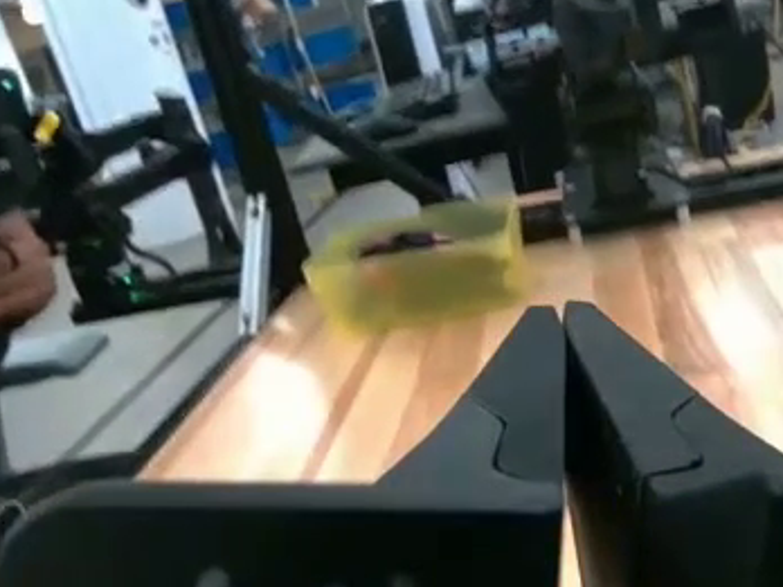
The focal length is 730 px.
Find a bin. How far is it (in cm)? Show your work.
Pixel: (412, 273)
Edge pixels: (309, 289), (523, 247)
Span in pixels = sqrt((523 - 309)^2 + (289 - 247)^2) = 218 px
True span: about 18.7 cm
Depth = focal length * true span / span in pixels = 730 * 18.7 / 218 = 62.6 cm
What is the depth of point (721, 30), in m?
0.555
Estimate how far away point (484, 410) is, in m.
0.070
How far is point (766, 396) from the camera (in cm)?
41.5
